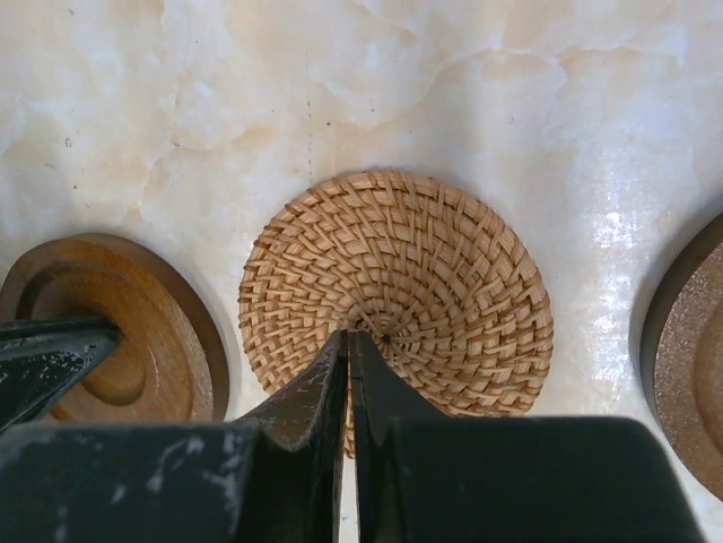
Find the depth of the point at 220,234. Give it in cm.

16.0 centimeters

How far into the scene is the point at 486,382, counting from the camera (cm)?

14.0 centimeters

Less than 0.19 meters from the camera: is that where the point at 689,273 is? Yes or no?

Yes

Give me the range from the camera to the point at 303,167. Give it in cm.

14.5 centimeters

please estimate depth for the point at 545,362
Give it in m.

0.135 meters

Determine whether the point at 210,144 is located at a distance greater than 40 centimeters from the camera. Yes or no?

No

